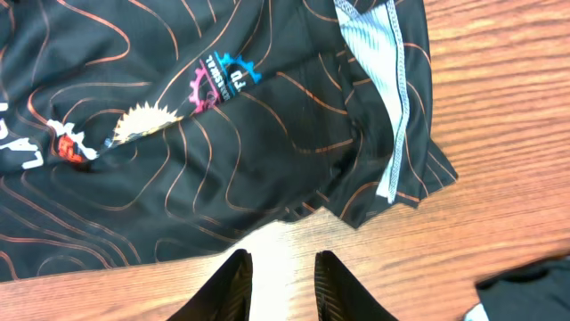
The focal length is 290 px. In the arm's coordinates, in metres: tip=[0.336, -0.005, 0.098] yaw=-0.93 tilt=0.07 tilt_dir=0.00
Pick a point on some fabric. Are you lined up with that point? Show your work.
Fabric: at (197, 125)
Spot straight below the gripper: (277, 157)
Error right in the picture ≈ -0.050 m
Error up in the picture ≈ 0.020 m
Picture right, in the arm's axes = (cos(yaw), sin(yaw)) = (cos(-0.93), sin(-0.93)) = (0.598, -0.802)
Picture up, in the arm's axes = (-sin(yaw), cos(yaw)) = (0.802, 0.598)
Move = error right × picture right + error up × picture up = -0.050 × (0.598, -0.802) + 0.020 × (0.802, 0.598) = (-0.014, 0.052) m
Goal = tip + move = (0.336, -0.005) + (-0.014, 0.052) = (0.322, 0.047) m
Distance to move = √((-0.014)² + 0.052²) = 0.054 m
Lined up (within 0.02 m)? 0.054 ≥ 0.02, so no
